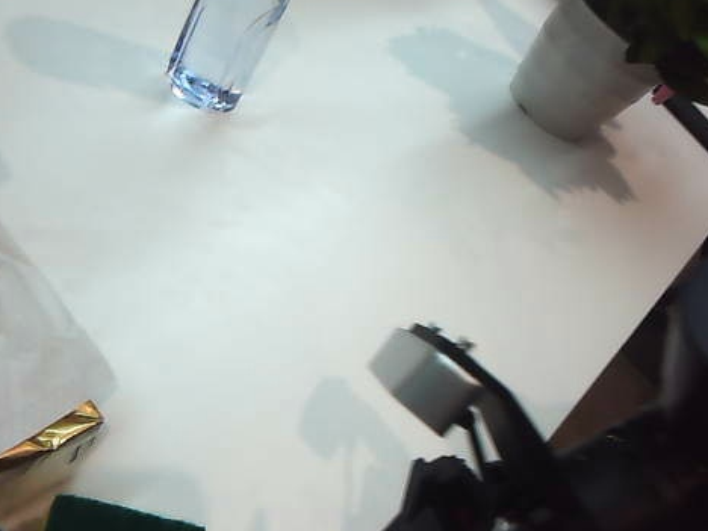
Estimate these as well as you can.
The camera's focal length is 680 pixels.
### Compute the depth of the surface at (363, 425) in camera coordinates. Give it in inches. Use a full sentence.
Relative to the camera, the surface at (363, 425) sits at a depth of 17.0 inches.

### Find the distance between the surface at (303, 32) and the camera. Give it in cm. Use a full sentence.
The depth of the surface at (303, 32) is 68.9 centimetres.

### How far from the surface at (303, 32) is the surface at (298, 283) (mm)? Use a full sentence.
The estimated distance from the surface at (303, 32) to the surface at (298, 283) is 324 millimetres.

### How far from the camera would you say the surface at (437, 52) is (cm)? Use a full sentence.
Measured from the camera, the surface at (437, 52) is 81.6 centimetres away.

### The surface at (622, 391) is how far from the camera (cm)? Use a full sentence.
The range from the camera to the surface at (622, 391) is 196.2 centimetres.

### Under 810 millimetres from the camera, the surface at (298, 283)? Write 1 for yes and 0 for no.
1

